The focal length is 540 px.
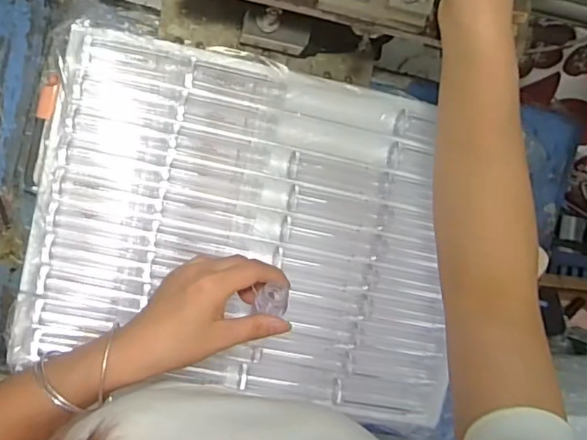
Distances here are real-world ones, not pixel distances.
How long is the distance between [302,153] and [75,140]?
0.664 ft

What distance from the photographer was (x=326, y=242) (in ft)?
1.669

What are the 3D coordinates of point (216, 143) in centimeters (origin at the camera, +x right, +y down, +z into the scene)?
(-7.1, -6.9, 47.8)

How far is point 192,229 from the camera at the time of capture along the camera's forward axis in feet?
1.547

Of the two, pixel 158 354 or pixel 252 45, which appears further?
pixel 252 45

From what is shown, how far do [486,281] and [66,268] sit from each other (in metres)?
0.334

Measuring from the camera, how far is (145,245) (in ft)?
1.506

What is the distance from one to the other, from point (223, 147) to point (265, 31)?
0.348ft

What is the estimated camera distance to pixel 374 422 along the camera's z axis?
0.547 metres

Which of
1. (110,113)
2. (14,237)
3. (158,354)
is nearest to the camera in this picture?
(158,354)

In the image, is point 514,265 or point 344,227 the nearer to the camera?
point 514,265

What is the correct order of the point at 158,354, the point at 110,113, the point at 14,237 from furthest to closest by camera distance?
the point at 14,237 > the point at 110,113 > the point at 158,354

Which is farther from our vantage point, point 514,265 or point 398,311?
point 398,311

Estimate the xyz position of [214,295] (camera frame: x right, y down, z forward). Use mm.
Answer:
(-56, 53, 372)

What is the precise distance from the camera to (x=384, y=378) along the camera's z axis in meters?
0.535

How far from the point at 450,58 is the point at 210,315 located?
0.235m

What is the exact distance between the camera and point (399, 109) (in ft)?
1.683

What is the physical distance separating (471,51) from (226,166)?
0.218 meters

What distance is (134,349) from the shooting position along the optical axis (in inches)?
14.23

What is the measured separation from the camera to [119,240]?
0.455 metres

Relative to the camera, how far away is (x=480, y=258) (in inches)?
15.45

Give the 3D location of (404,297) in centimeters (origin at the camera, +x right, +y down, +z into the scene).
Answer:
(10.0, 7.1, 52.2)

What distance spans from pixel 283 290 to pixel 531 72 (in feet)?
1.740
